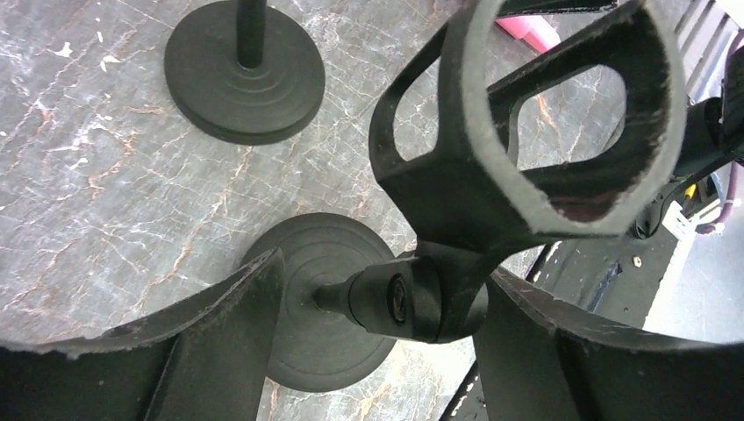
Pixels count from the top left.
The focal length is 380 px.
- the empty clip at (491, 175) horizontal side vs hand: right
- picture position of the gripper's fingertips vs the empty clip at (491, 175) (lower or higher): lower
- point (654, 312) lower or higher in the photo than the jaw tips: lower
